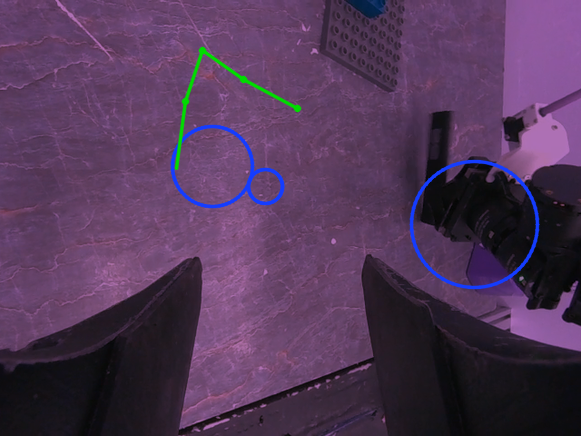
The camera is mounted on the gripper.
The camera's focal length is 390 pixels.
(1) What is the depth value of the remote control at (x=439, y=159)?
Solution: 52.0 cm
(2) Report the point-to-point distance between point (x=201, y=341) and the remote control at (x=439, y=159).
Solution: 38.0 cm
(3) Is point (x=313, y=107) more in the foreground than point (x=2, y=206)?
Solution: No
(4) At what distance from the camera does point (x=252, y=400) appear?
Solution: 37.1 cm
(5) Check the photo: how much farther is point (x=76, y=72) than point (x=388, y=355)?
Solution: 14.8 cm
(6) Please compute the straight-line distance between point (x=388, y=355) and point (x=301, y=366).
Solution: 32.0 cm
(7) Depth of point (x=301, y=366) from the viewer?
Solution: 41.2 cm
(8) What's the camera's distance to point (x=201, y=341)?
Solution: 33.2 cm
